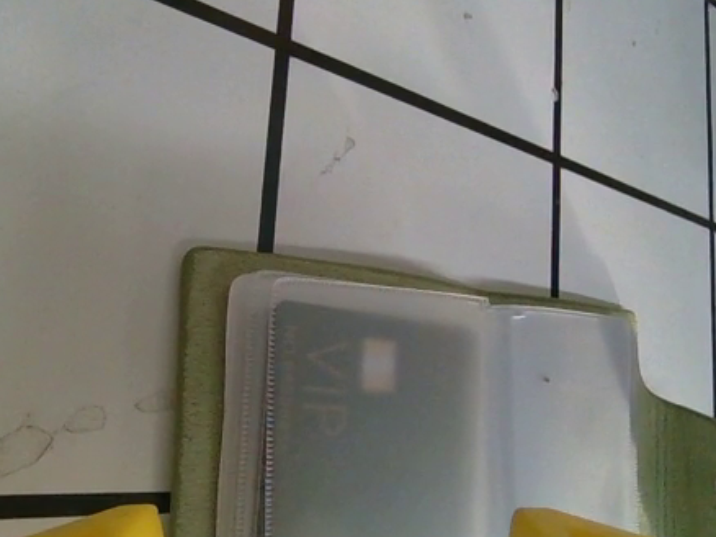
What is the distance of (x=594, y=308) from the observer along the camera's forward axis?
0.192 metres

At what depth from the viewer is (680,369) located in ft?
0.782

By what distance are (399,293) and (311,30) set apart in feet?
0.215

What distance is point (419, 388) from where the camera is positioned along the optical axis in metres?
0.144

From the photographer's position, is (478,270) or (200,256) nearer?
(200,256)

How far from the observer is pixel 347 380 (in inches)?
5.23

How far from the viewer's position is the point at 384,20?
0.555 ft

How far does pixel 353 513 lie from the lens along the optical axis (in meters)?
0.129

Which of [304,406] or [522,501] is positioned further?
[522,501]

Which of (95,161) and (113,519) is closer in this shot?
(113,519)

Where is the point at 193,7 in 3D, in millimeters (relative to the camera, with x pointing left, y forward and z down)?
(34, 136, -54)

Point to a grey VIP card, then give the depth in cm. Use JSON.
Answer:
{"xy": [376, 464], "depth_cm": 13.4}

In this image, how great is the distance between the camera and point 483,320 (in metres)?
0.159

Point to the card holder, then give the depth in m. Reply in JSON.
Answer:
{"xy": [205, 447], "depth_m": 0.121}

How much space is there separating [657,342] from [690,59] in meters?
0.120

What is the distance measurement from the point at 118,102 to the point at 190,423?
6.3 cm

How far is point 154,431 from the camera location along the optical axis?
119 mm

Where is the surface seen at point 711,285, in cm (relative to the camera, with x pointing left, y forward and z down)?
(-13.9, 26.0, 0.7)
